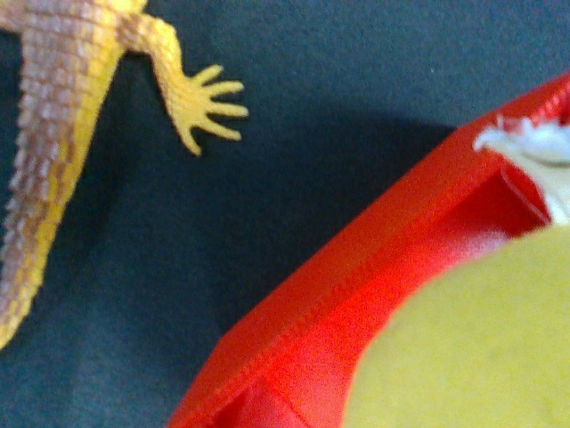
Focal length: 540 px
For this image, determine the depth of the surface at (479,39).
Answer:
~16.9cm
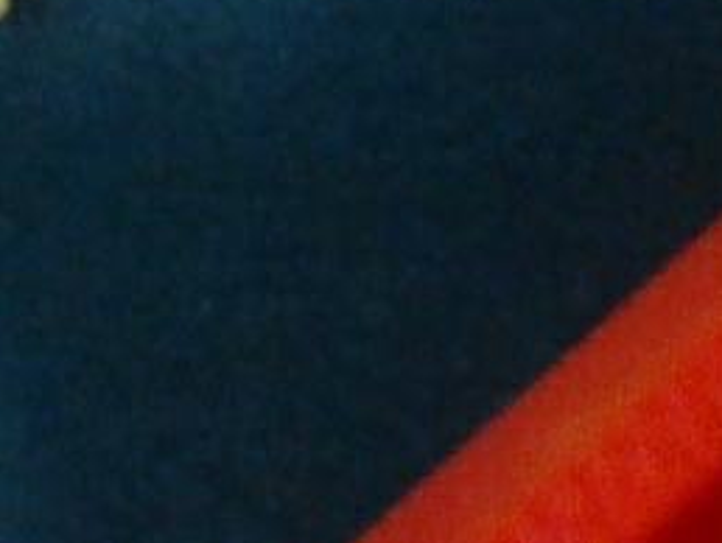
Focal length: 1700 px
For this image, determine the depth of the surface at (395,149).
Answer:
~13.2cm
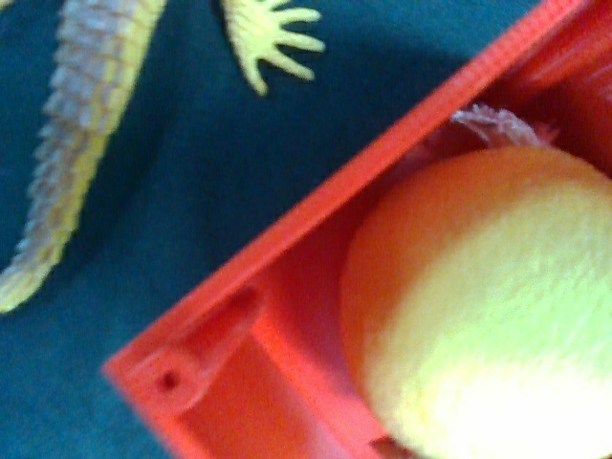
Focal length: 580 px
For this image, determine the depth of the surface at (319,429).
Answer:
~14.8cm
